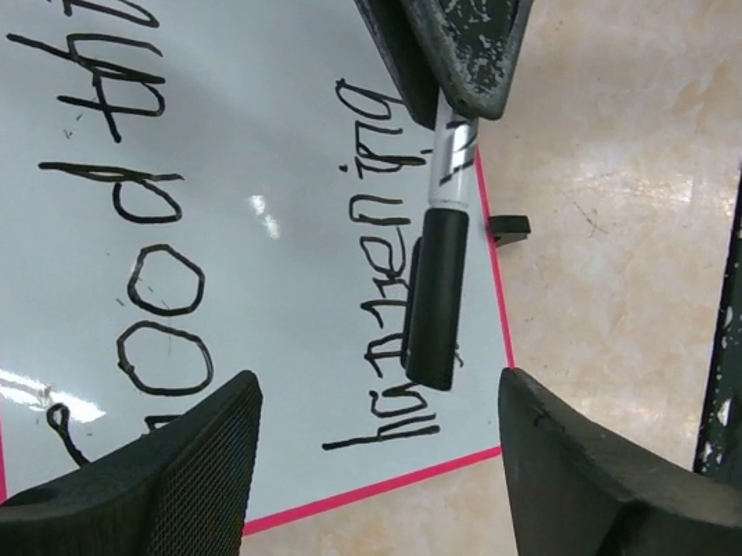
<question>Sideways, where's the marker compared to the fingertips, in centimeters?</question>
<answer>right: 1.3 centimeters</answer>
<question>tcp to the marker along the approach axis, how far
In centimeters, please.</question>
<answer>approximately 1.5 centimeters</answer>
